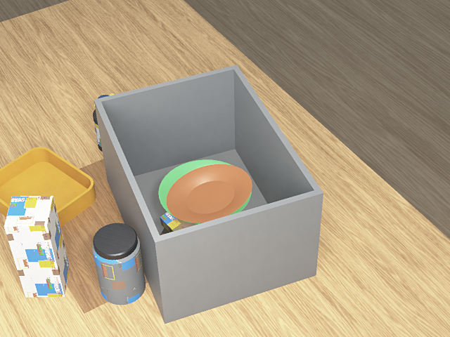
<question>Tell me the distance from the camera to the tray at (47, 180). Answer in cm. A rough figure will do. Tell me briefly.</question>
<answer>About 173 cm.</answer>
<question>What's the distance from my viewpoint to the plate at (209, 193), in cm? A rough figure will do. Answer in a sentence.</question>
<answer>I'd estimate 156 cm.</answer>
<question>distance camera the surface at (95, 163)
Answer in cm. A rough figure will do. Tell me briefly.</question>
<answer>Roughly 177 cm.</answer>
